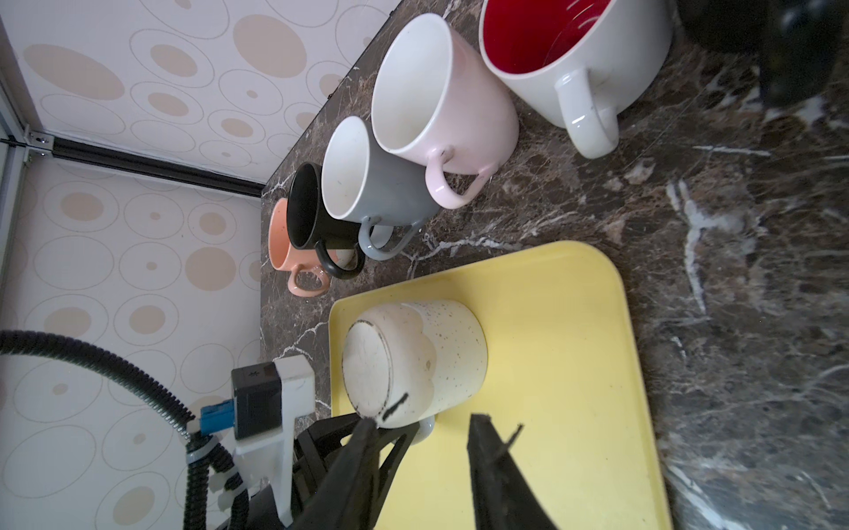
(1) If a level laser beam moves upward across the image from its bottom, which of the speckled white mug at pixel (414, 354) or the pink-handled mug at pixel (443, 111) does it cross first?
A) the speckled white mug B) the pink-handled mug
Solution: A
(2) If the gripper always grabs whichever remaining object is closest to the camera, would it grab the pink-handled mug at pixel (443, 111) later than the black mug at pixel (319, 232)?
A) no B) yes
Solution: A
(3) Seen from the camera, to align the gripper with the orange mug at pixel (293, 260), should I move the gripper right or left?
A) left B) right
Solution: A
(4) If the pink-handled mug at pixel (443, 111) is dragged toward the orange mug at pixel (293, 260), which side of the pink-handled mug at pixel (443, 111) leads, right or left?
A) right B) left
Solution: B
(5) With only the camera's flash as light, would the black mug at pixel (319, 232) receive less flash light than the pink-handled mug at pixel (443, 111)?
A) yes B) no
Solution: A
